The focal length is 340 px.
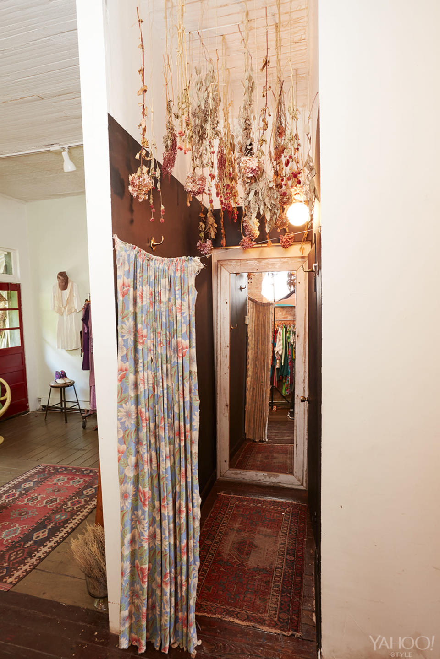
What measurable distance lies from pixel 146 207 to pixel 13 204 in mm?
4480

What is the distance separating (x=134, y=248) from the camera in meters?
1.73

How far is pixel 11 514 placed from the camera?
2.91 metres

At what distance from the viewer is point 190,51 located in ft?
7.85

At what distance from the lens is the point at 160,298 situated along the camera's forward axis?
1755 millimetres

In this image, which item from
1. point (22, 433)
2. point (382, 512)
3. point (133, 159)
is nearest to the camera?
point (382, 512)

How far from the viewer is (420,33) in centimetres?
141

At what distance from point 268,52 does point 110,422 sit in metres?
2.81

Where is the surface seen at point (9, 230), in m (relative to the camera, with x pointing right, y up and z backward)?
(-3.24, 1.53, -5.30)

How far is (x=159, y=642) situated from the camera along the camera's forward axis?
1765 millimetres

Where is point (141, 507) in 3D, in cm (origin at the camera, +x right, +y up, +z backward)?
(-39, -89, -173)

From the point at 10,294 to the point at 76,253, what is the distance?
48.0 inches

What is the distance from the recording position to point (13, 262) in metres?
5.43

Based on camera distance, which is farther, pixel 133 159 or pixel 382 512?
pixel 133 159

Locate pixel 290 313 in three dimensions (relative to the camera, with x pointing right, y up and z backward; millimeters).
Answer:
(659, 152, -3223)

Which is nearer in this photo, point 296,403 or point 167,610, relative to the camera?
point 167,610

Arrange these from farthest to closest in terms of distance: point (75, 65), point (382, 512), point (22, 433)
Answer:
point (22, 433), point (75, 65), point (382, 512)

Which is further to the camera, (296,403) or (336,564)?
(296,403)

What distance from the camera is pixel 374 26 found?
145 cm

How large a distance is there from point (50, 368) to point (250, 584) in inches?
187

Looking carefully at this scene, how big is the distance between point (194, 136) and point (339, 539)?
88.0 inches

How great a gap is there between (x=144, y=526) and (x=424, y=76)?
93.7 inches

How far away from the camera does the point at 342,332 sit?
1.55m
